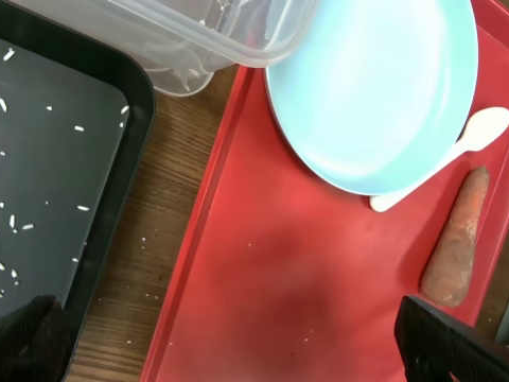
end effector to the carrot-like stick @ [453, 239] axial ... 17.7 centimeters
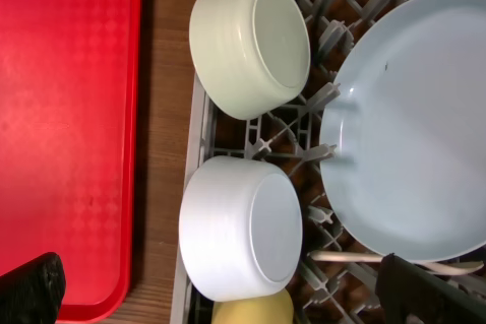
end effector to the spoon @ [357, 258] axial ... 16.9 centimeters
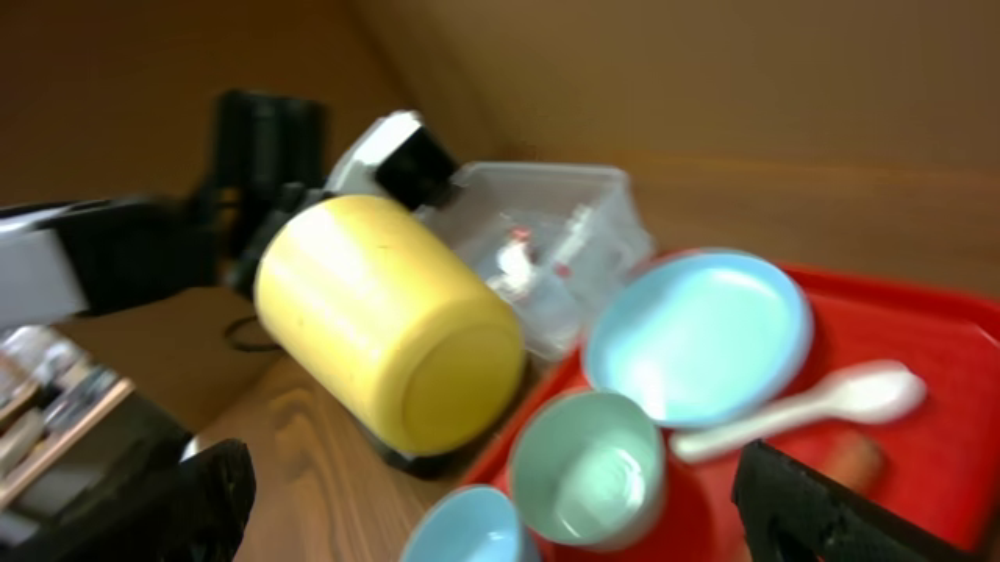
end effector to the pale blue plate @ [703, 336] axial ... 30.8 centimeters
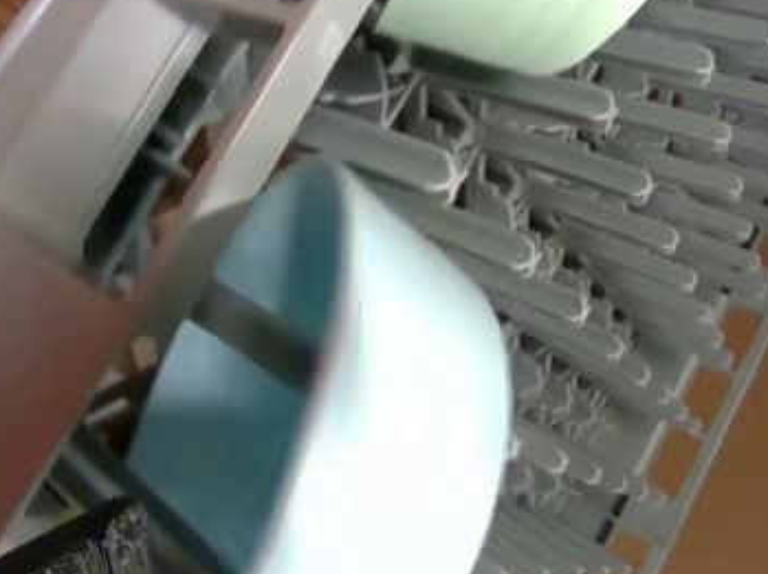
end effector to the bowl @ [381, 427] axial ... 2.2 centimeters
